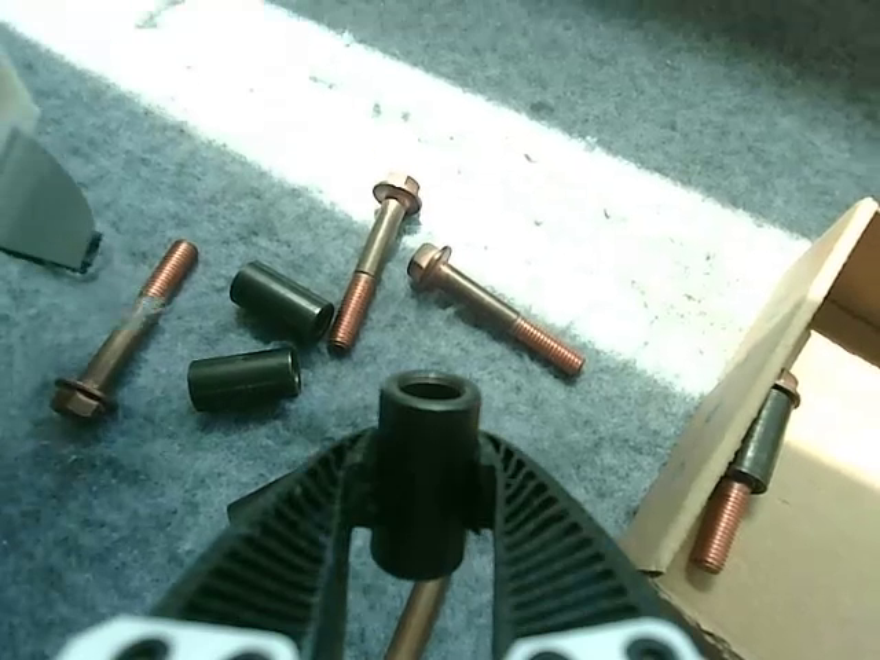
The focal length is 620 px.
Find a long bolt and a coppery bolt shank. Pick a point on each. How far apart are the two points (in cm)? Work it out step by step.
Long bolt: pixel (80, 398), depth ≈ 20.1 cm
Coppery bolt shank: pixel (395, 193), depth ≈ 24.4 cm
Gap in the image plane ≈ 12.3 cm
Depth gap = 24.4 - 20.1 = 4.3 cm
Total distance = √(gap in the image plane² + depth gap²) = √(12.3² + 4.3²) = 13.0 cm
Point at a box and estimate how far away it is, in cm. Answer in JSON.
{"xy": [795, 594], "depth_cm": 20.2}
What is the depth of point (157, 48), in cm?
28.5
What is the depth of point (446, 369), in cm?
22.9
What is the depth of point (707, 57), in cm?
31.0
